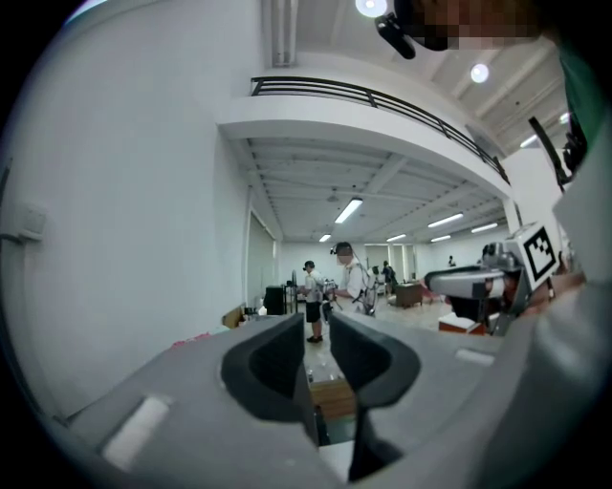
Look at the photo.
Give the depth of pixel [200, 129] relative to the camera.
68.2 cm
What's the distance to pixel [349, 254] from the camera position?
160.8 cm
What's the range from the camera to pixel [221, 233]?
119.0 cm
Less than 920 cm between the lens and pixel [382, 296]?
Yes
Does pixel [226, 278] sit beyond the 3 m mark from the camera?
No
